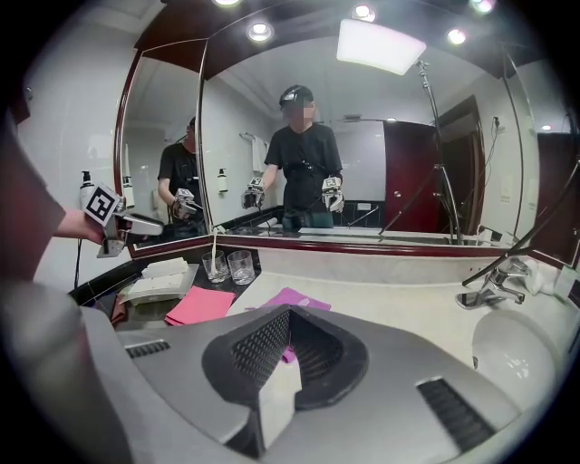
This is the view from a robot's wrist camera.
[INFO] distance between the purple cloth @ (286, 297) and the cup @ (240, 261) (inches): 6.8
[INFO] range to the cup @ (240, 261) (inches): 15.5
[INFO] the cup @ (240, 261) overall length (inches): 4.5
